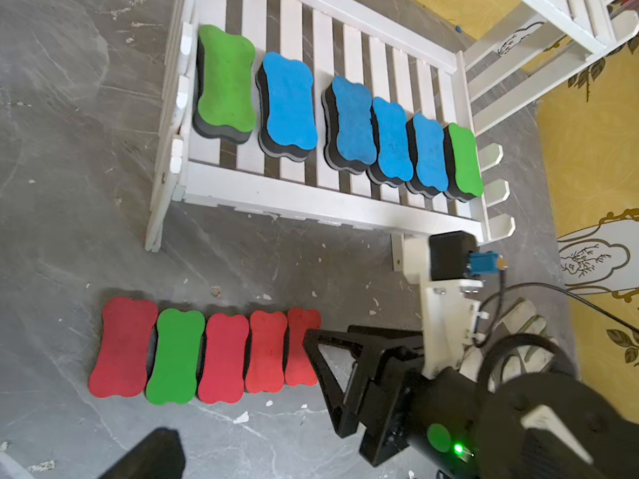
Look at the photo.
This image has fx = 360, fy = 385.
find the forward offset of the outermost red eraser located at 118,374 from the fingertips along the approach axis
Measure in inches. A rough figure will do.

Estimated 6 in.

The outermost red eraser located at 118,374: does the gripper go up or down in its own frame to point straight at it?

Move the gripper down.

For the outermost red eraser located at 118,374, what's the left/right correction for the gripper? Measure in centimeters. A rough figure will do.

That's 18 cm to the left.

